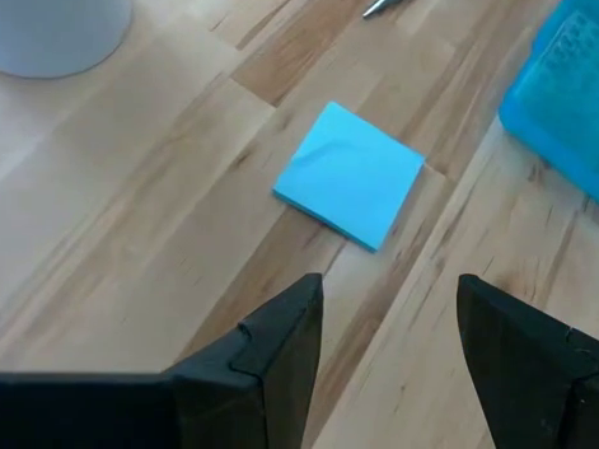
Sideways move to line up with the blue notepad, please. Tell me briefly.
Around 1.9 centimeters to the left.

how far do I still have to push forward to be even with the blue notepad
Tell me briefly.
16.5 centimeters forward.

